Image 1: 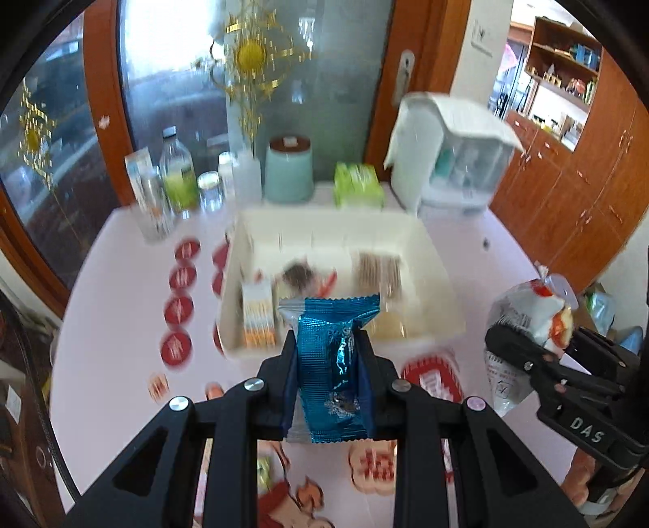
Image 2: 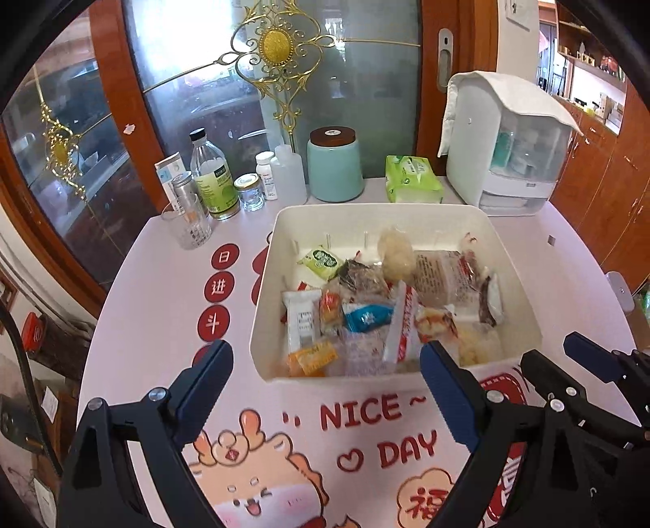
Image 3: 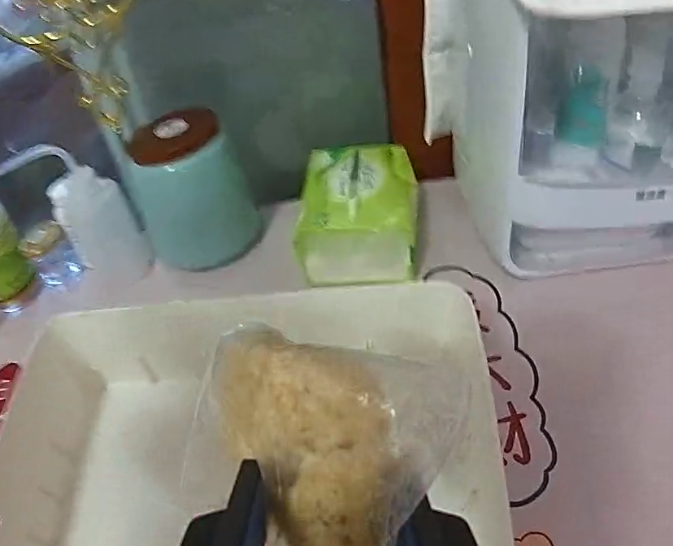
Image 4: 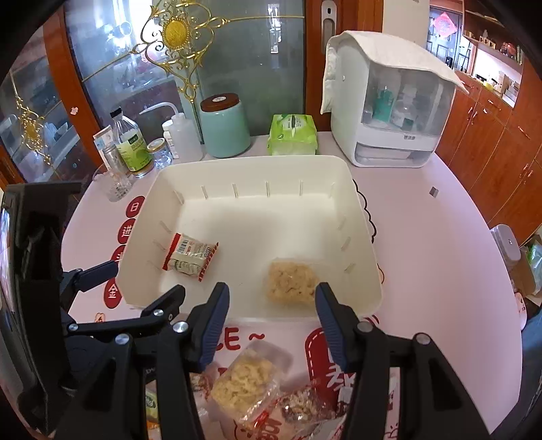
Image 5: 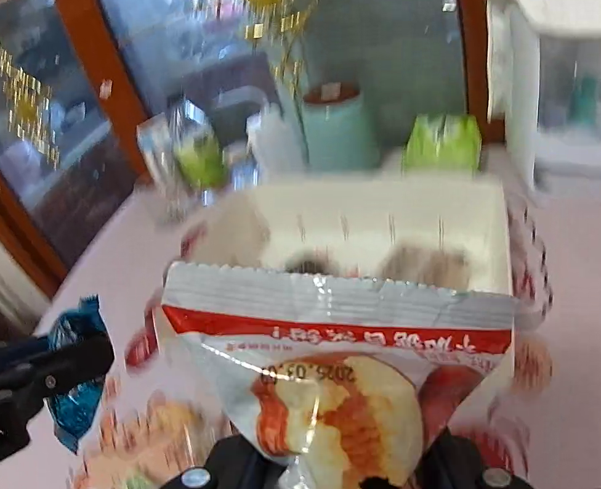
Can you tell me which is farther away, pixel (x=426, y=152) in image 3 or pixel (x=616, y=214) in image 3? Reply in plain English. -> It would be pixel (x=426, y=152) in image 3.
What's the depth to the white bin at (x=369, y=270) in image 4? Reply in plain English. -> Its depth is about 21 centimetres.
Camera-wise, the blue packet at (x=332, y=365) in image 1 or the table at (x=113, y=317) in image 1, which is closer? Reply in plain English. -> That's the blue packet.
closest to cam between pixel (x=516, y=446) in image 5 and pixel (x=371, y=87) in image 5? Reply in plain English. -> I'd say pixel (x=516, y=446) in image 5.
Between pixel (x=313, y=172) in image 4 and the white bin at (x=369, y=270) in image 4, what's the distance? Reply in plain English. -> roughly 19 centimetres
